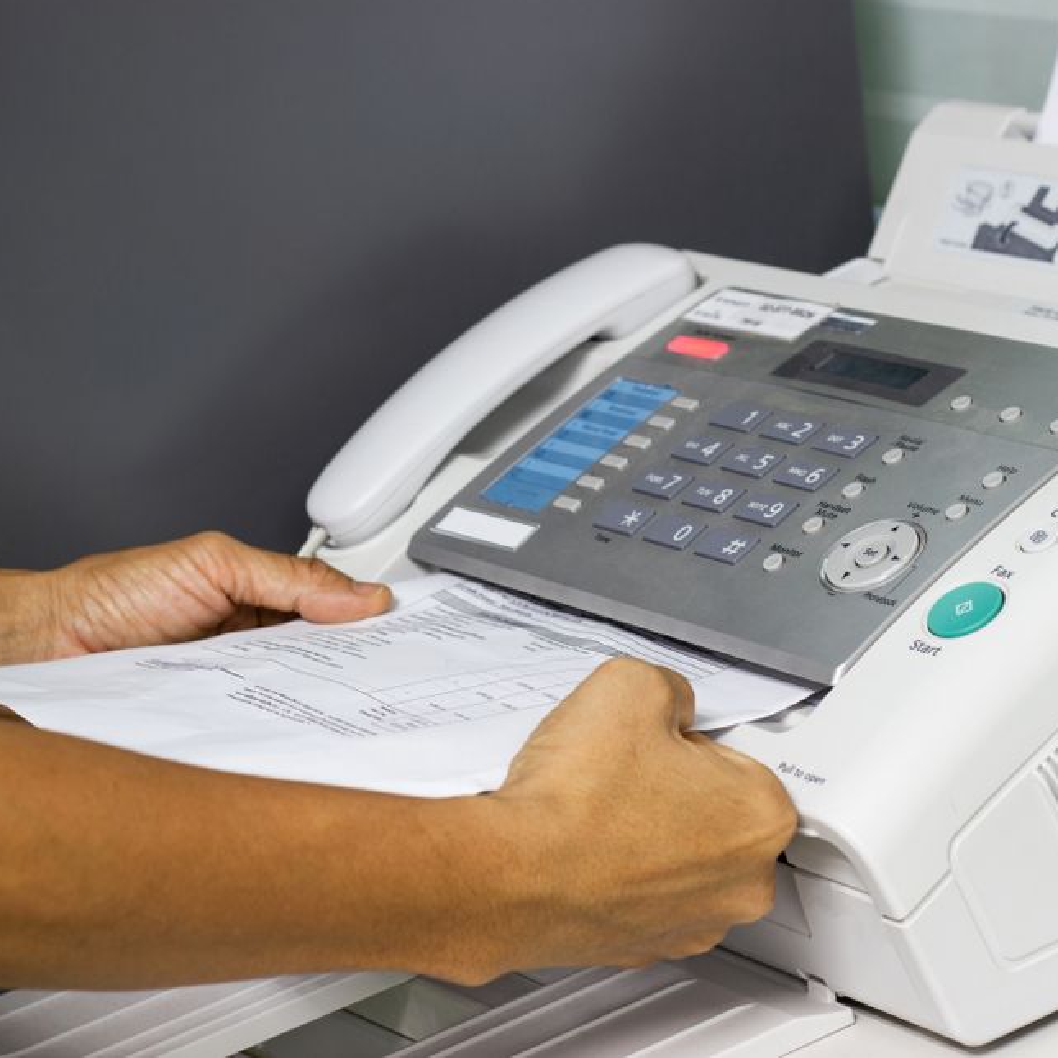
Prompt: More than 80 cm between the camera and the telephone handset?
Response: Yes

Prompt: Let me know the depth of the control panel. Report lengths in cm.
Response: 102.8 cm

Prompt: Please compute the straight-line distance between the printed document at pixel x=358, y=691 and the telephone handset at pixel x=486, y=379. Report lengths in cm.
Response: 21.3 cm

